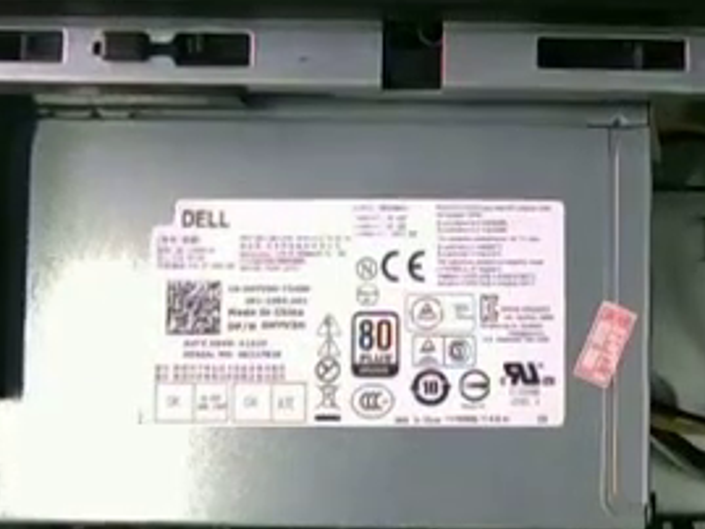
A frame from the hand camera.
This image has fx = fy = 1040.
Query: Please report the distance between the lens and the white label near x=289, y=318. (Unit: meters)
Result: Somewhere near 0.199 meters.
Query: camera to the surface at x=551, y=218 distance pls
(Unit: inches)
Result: Roughly 7.7 inches from the viewpoint.
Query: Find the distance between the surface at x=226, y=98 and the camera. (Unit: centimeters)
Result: Somewhere near 20.1 centimeters.
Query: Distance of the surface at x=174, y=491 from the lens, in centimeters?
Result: 19.7 centimeters, roughly.
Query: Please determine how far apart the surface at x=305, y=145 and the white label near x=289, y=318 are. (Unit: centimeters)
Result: About 3.3 centimeters, straight-line.
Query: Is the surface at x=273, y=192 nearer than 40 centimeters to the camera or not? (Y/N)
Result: Y
